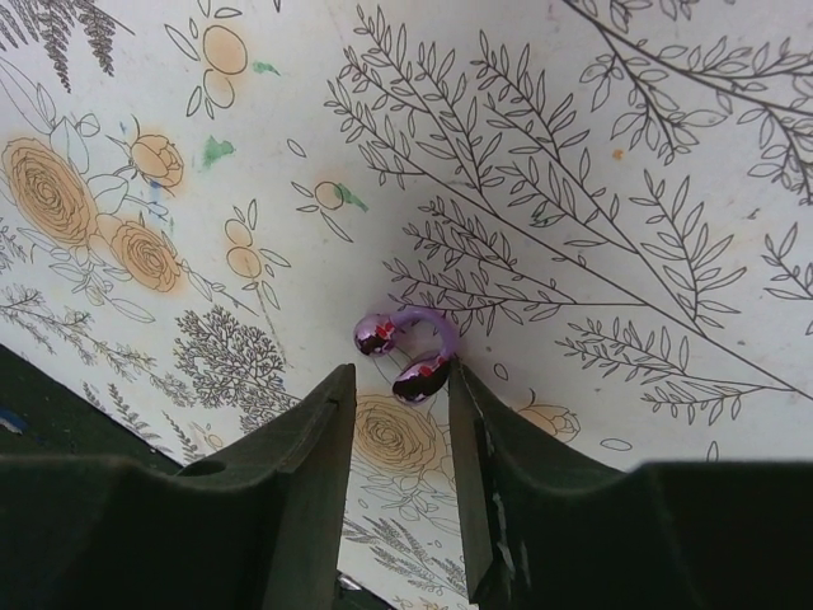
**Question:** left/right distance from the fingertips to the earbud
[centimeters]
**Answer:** 0.7 centimeters right

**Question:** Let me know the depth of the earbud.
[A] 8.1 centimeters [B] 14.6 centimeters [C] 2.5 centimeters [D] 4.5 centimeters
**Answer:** B

